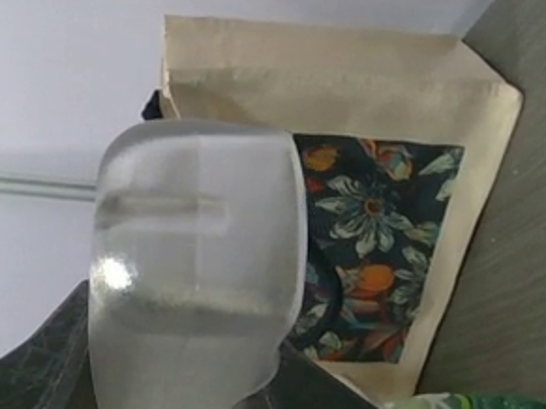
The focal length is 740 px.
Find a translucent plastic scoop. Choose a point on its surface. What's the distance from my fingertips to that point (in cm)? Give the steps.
Where the fingertips would meet: pixel (169, 302), depth ≈ 14.9 cm
Translucent plastic scoop: pixel (199, 233), depth ≈ 8.3 cm
Forward = object depth − fingertip depth = 8.3 − 14.9 = -6.6 cm
Right of the fingertips ≈ 0.5 cm
Down from the fingertips ≈ -1.6 cm
Distance = √(forward² + right² + down²) = √((-6.6)² + 0.5² + (-1.6)²) = 6.8 cm
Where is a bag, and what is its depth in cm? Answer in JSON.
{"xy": [398, 119], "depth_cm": 55.7}
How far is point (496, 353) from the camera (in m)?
0.536
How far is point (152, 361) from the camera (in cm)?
9.6
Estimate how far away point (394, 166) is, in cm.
58.4
